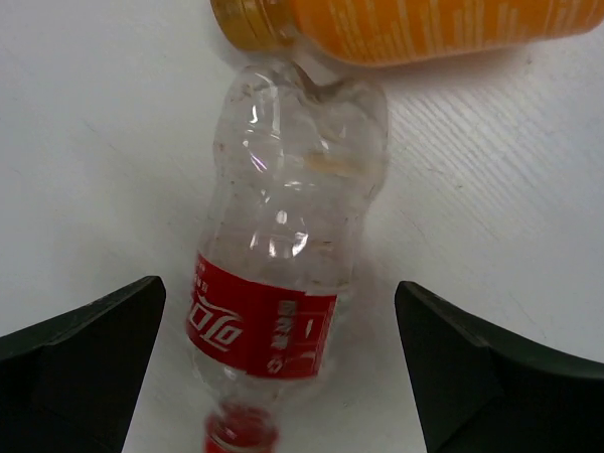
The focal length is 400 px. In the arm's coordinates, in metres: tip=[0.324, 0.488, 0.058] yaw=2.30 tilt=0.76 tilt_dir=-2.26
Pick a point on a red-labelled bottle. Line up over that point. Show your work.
Red-labelled bottle: at (280, 253)
Spot straight below the gripper: (278, 291)
Offset right in the picture ~ 0.001 m
Offset up in the picture ~ 0.014 m
Picture right, in the arm's axes = (cos(yaw), sin(yaw)) = (cos(2.30), sin(2.30)) = (-0.666, 0.746)
Picture up, in the arm's axes = (-sin(yaw), cos(yaw)) = (-0.746, -0.666)
Move = offset right * picture right + offset up * picture up = 0.001 * (-0.666, 0.746) + 0.014 * (-0.746, -0.666) = (-0.011, -0.009) m
Goal = tip + move = (0.324, 0.488) + (-0.011, -0.009) = (0.313, 0.479) m
Distance to move = sqrt((-0.011)**2 + (-0.009)**2) = 0.014 m
Lined up to begin with (within 0.02 m)? 0.014 < 0.02, so yes
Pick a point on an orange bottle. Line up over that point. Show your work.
Orange bottle: at (426, 24)
Spot straight below the gripper: (278, 291)
Offset right in the picture ~ 0.047 m
Offset up in the picture ~ 0.086 m
Picture right, in the arm's axes = (cos(yaw), sin(yaw)) = (cos(2.30), sin(2.30)) = (-0.666, 0.746)
Picture up, in the arm's axes = (-sin(yaw), cos(yaw)) = (-0.746, -0.666)
Move = offset right * picture right + offset up * picture up = 0.047 * (-0.666, 0.746) + 0.086 * (-0.746, -0.666) = (-0.095, -0.022) m
Goal = tip + move = (0.324, 0.488) + (-0.095, -0.022) = (0.229, 0.466) m
Distance to move = sqrt((-0.095)**2 + (-0.022)**2) = 0.098 m
Lined up to begin with (within 0.02 m)? 0.098 >= 0.02, so no
